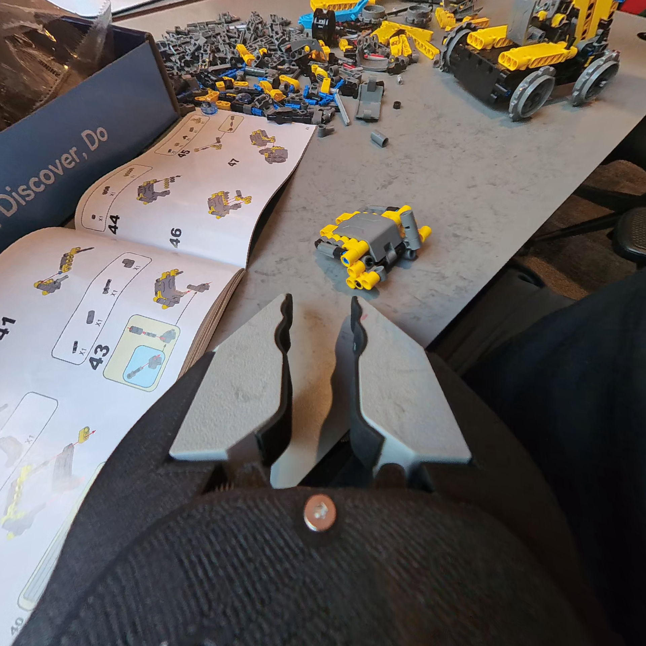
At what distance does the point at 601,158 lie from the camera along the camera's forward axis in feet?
0.794

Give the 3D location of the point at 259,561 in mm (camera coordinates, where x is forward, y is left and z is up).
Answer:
(44, 10, -39)

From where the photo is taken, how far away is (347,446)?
13.6 centimetres

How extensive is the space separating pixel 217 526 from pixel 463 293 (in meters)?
0.176

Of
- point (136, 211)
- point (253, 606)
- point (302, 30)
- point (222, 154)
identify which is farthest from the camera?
point (302, 30)

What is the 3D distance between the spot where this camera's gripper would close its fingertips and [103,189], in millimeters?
178

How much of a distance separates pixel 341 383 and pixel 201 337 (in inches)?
3.14

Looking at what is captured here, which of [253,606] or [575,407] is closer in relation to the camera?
[253,606]

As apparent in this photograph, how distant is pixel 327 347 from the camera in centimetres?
15.6

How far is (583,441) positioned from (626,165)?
1905 mm

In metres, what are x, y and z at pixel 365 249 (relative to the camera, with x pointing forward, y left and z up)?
(0.159, -0.025, 0.043)

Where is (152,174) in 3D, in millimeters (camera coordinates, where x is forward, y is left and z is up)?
(205, 129, 112)

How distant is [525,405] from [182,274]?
0.746 ft

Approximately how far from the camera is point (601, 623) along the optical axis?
0.041 meters

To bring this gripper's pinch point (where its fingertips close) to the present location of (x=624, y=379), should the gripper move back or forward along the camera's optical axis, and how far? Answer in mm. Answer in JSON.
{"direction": "back", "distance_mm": 18}

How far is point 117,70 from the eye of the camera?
0.196m

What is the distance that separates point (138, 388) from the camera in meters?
0.134

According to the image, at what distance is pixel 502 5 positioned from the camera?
0.421m

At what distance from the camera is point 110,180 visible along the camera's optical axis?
0.197 metres

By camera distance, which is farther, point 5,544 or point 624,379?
point 624,379

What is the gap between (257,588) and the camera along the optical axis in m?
0.041

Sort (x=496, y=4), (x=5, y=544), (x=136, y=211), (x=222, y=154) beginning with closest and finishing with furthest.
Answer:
1. (x=5, y=544)
2. (x=136, y=211)
3. (x=222, y=154)
4. (x=496, y=4)

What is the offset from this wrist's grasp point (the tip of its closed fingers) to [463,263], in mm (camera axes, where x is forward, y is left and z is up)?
(33, -96, 26)

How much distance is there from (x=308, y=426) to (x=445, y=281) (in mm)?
126

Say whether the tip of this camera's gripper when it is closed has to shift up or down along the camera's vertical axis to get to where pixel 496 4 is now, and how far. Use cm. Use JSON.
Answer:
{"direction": "up", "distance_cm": 48.5}

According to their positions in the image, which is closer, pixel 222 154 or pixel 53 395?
pixel 53 395

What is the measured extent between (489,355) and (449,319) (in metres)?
0.105
